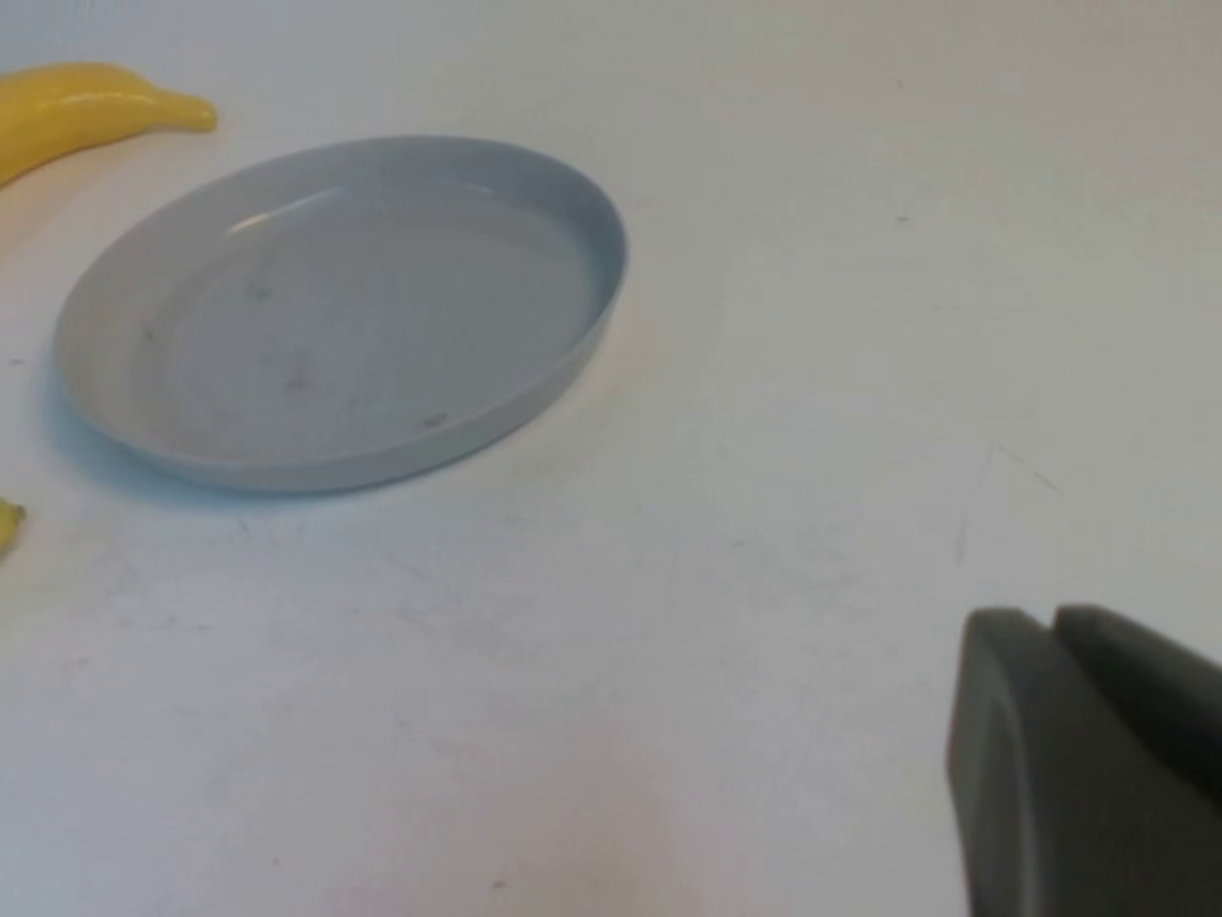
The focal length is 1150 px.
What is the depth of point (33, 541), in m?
0.329
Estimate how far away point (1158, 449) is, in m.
0.315
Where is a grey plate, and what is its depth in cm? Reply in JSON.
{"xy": [346, 308], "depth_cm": 39.6}
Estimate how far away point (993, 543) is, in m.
0.296
